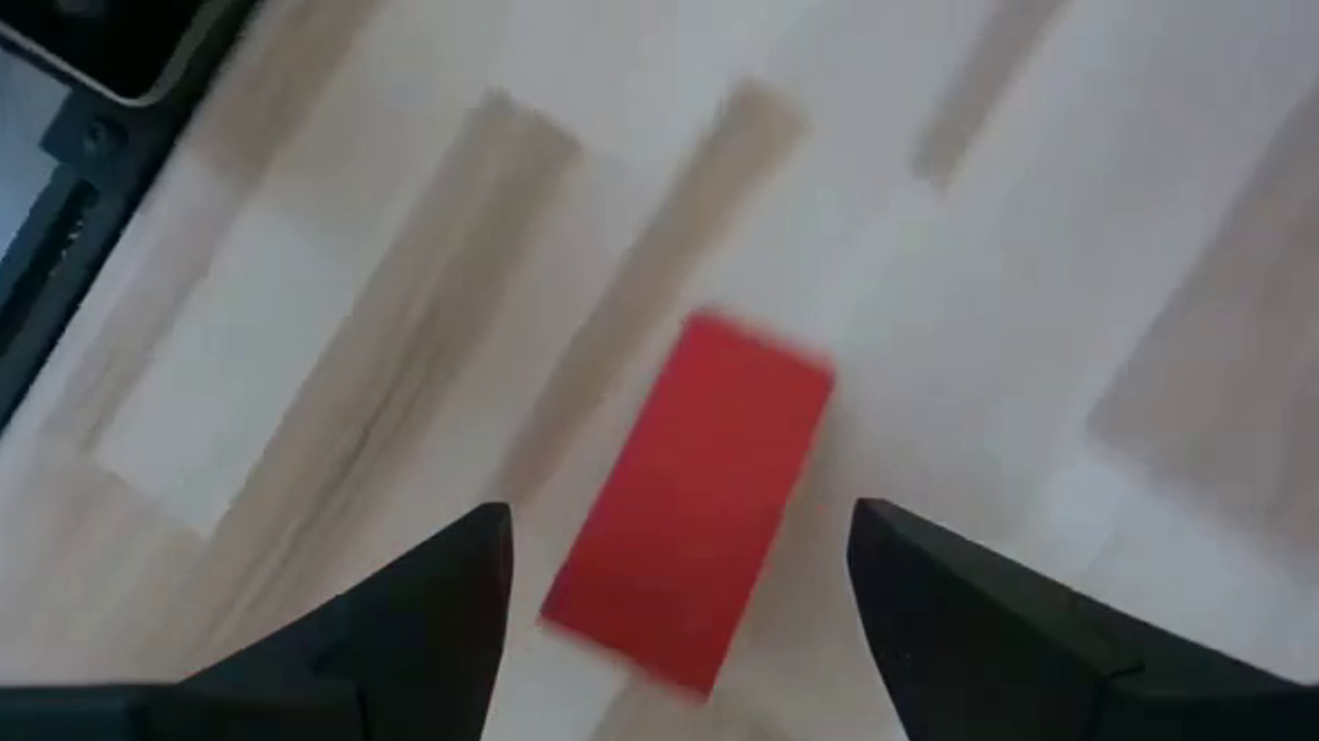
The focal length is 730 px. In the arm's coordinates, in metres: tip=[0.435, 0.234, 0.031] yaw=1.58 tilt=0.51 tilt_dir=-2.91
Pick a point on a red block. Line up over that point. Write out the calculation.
Red block: at (757, 417)
Where the gripper would land: (690, 532)
Error right in the picture: about 0.012 m
Error up in the picture: about 0.020 m
Picture right, in the arm's axes = (cos(yaw), sin(yaw)) = (cos(1.58), sin(1.58)) = (-0.009, 1.000)
Picture up, in the arm's axes = (-sin(yaw), cos(yaw)) = (-1.000, -0.009)
Move = error right * picture right + error up * picture up = 0.012 * (-0.009, 1.000) + 0.020 * (-1.000, -0.009) = (-0.020, 0.012) m
Target = tip + move = (0.435, 0.234) + (-0.020, 0.012) = (0.415, 0.246) m
Distance to move = sqrt((-0.020)^2 + 0.012^2) = 0.023 m
Already lined up (within 0.02 m)? 0.023 >= 0.02, so no
